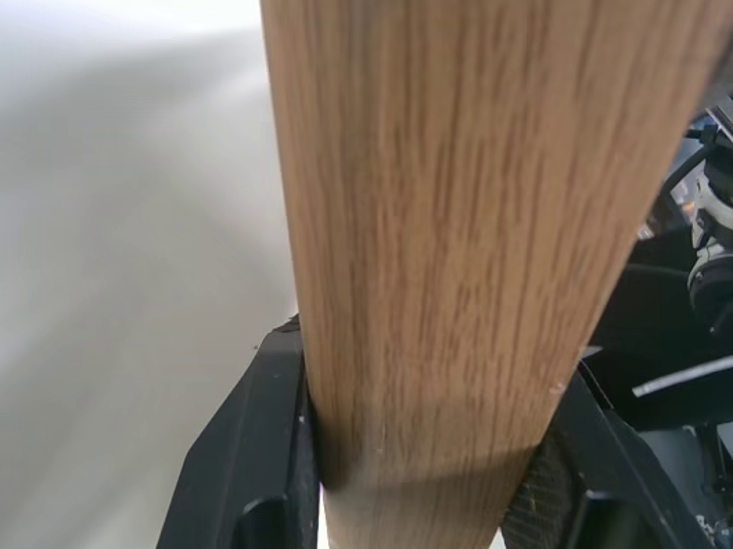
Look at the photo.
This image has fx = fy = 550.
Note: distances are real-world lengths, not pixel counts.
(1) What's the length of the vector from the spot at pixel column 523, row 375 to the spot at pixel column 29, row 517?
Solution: 13 centimetres
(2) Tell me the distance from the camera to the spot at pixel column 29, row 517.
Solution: 13 centimetres
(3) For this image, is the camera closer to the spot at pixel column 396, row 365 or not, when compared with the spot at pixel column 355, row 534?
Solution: yes
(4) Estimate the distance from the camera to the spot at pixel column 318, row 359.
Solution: 6 centimetres
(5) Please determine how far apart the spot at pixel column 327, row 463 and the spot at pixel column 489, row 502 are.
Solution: 2 centimetres
